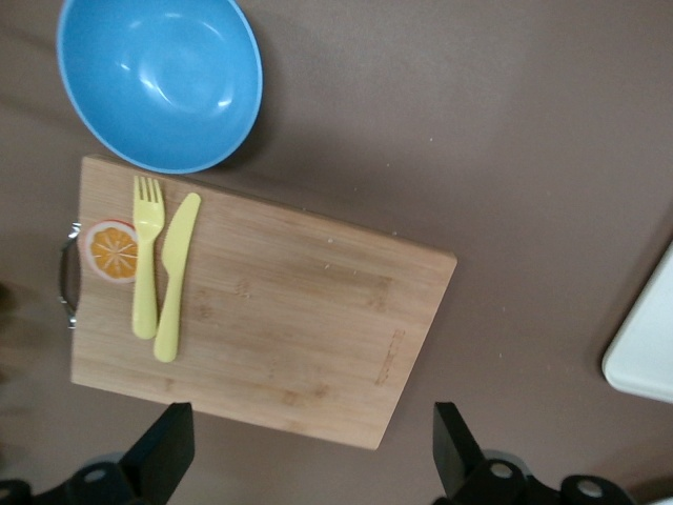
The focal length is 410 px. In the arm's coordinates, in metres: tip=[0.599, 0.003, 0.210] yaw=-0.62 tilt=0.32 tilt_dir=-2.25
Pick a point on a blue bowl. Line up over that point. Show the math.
Blue bowl: pixel (162, 74)
Going straight down, the gripper lands at: (331, 233)
Offset right in the image ≈ -0.125 m
Offset up in the image ≈ 0.131 m
Image right, in the arm's axes = (cos(yaw), sin(yaw)) = (cos(-0.62), sin(-0.62)) = (0.814, -0.581)
Image up, in the arm's axes = (-sin(yaw), cos(yaw)) = (0.581, 0.814)
Move = offset right × image right + offset up × image up = -0.125 × (0.814, -0.581) + 0.131 × (0.581, 0.814) = (-0.026, 0.179) m
New position = tip + move = (0.599, 0.003) + (-0.026, 0.179) = (0.573, 0.182) m
Length of the move = √((-0.026)² + 0.179²) = 0.181 m
Lined up already (within 0.02 m)? 0.181 ≥ 0.02, so no
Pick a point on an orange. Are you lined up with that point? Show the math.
Orange: pixel (110, 247)
Going straight down, the gripper lands at: (331, 233)
Offset right in the image ≈ -0.194 m
Offset up in the image ≈ -0.007 m
Image right, in the arm's axes = (cos(yaw), sin(yaw)) = (cos(-0.62), sin(-0.62)) = (0.814, -0.581)
Image up, in the arm's axes = (-sin(yaw), cos(yaw)) = (0.581, 0.814)
Move = offset right × image right + offset up × image up = -0.194 × (0.814, -0.581) + (-0.007) × (0.581, 0.814) = (-0.162, 0.107) m
New position = tip + move = (0.599, 0.003) + (-0.162, 0.107) = (0.437, 0.110) m
Length of the move = √((-0.162)² + 0.107²) = 0.194 m
Lined up (within 0.02 m)? 0.194 ≥ 0.02, so no
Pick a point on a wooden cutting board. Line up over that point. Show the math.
Wooden cutting board: pixel (309, 309)
Going straight down, the gripper lands at: (331, 233)
Offset right in the image ≈ -0.023 m
Offset up in the image ≈ -0.074 m
Image right, in the arm's axes = (cos(yaw), sin(yaw)) = (cos(-0.62), sin(-0.62)) = (0.814, -0.581)
Image up, in the arm's axes = (-sin(yaw), cos(yaw)) = (0.581, 0.814)
Move = offset right × image right + offset up × image up = -0.023 × (0.814, -0.581) + (-0.074) × (0.581, 0.814) = (-0.062, -0.047) m
New position = tip + move = (0.599, 0.003) + (-0.062, -0.047) = (0.537, -0.044) m
Length of the move = √((-0.062)² + (-0.047)²) = 0.078 m
Lined up already (within 0.02 m)? 0.078 ≥ 0.02, so no
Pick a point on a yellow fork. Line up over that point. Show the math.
Yellow fork: pixel (148, 199)
Going straight down, the gripper lands at: (331, 233)
Offset right in the image ≈ -0.153 m
Offset up in the image ≈ 0.035 m
Image right, in the arm's axes = (cos(yaw), sin(yaw)) = (cos(-0.62), sin(-0.62)) = (0.814, -0.581)
Image up, in the arm's axes = (-sin(yaw), cos(yaw)) = (0.581, 0.814)
Move = offset right × image right + offset up × image up = -0.153 × (0.814, -0.581) + 0.035 × (0.581, 0.814) = (-0.104, 0.117) m
New position = tip + move = (0.599, 0.003) + (-0.104, 0.117) = (0.495, 0.120) m
Length of the move = √((-0.104)² + 0.117²) = 0.157 m
Lined up already (within 0.02 m)? 0.157 ≥ 0.02, so no
